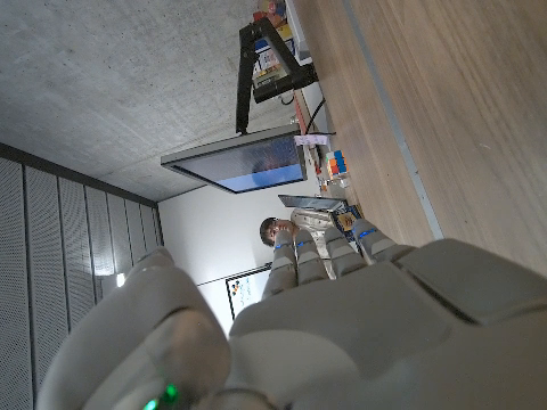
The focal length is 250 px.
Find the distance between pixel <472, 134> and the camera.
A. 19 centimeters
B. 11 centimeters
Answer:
A
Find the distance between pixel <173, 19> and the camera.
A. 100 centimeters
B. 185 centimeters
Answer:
A
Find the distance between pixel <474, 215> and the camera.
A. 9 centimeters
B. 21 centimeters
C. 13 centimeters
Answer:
B
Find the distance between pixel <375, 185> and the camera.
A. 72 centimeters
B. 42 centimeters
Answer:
B
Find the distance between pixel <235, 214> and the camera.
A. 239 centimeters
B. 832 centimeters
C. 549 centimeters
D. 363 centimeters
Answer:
A
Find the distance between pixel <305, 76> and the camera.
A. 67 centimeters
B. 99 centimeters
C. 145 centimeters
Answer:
A
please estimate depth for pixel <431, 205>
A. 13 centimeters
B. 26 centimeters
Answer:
B
